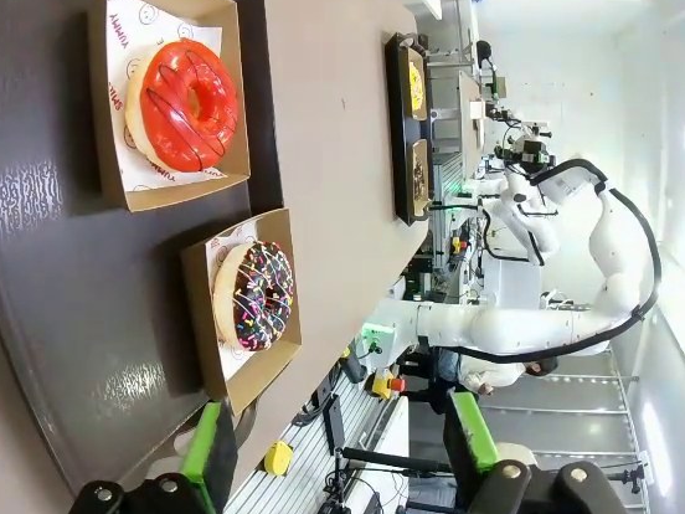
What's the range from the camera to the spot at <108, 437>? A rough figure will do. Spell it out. two hundred fifty-two millimetres
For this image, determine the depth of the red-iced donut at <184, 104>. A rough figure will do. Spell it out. two hundred fifty-nine millimetres
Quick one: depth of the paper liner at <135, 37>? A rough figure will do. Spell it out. two hundred fifty-four millimetres
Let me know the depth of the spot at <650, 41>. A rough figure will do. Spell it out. three thousand one hundred eighty millimetres
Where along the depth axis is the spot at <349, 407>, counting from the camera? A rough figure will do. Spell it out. one thousand one hundred eleven millimetres
